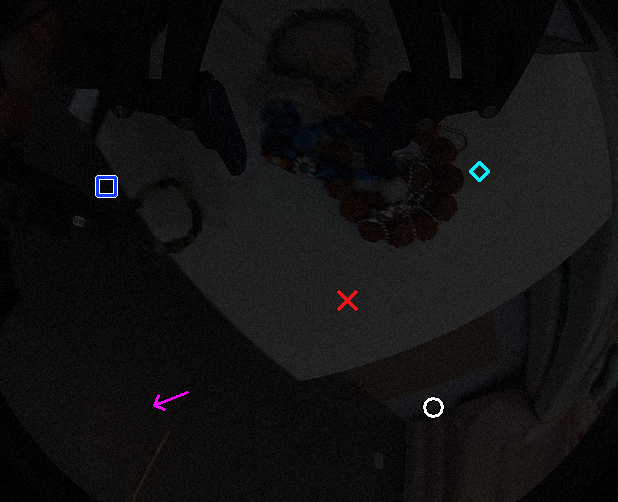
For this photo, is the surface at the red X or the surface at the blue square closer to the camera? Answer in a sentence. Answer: The surface at the red X is closer to the camera.
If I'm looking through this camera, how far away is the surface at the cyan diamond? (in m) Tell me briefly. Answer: Maybe 0.122m.
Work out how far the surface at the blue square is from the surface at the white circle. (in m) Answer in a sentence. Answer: It comes to 1.845m.
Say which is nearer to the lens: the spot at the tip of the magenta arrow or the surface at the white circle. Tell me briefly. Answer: the spot at the tip of the magenta arrow
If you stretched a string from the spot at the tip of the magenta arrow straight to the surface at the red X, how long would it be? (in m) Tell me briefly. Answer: Somewhere around 0.470m.
